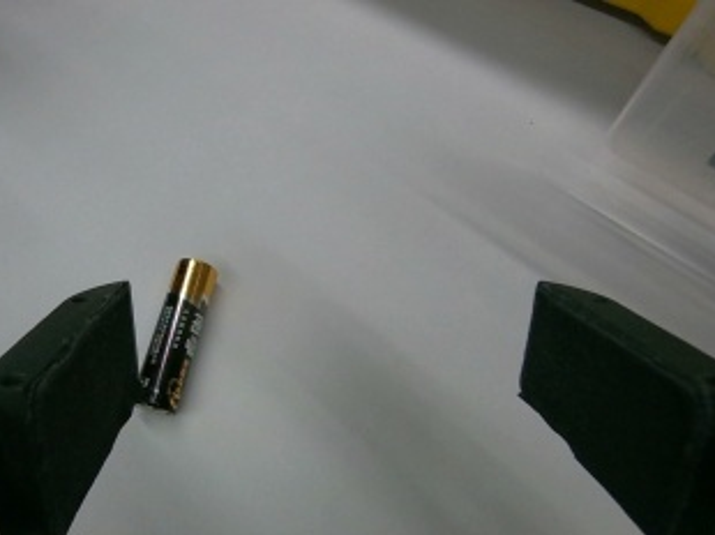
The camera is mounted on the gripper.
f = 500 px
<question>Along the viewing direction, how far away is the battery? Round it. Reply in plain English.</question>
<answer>Roughly 16 cm.</answer>
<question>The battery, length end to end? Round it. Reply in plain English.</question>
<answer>It measures roughly 5 cm.</answer>
